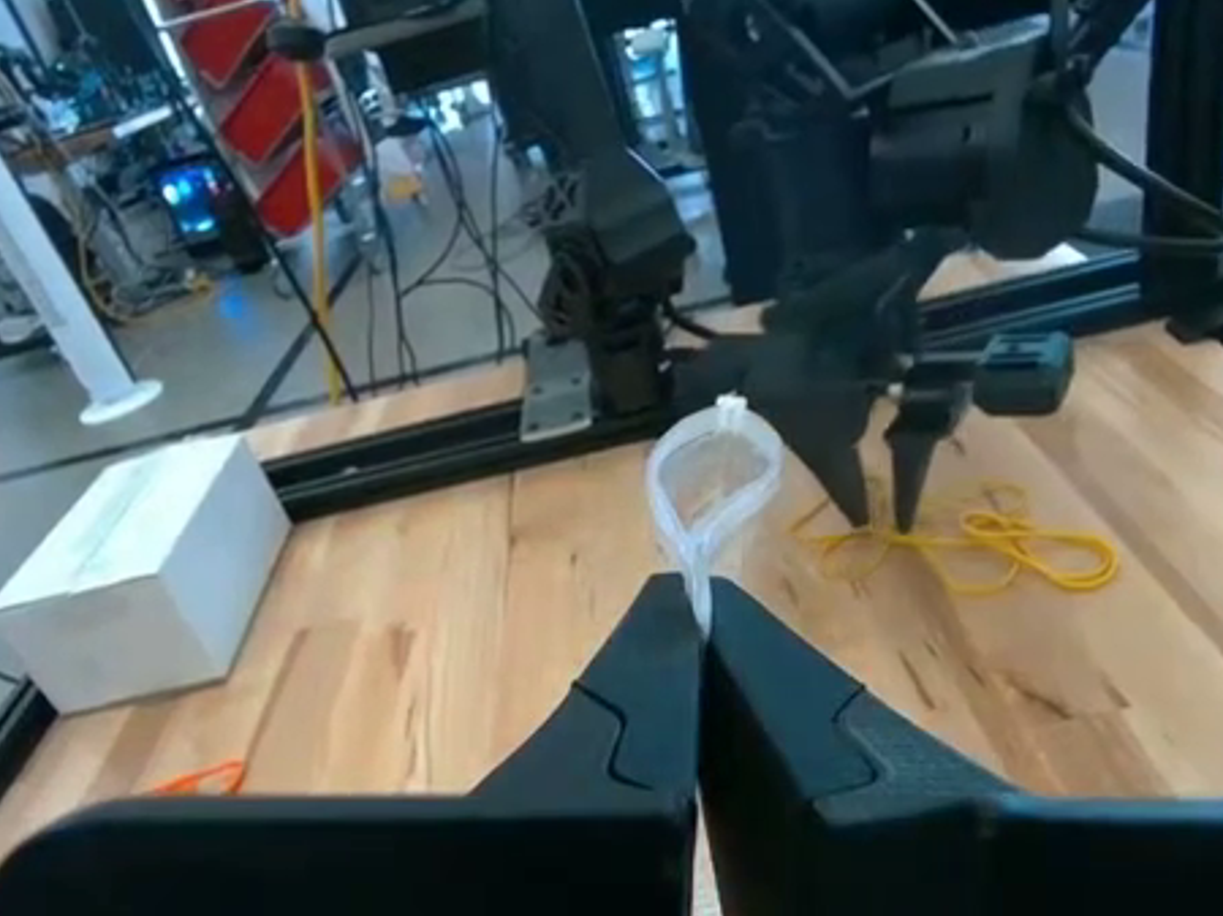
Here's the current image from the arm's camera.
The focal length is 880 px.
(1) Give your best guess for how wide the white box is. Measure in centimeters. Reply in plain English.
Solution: About 18 centimeters across.
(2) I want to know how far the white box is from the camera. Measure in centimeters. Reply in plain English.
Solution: It's about 46 centimeters away.
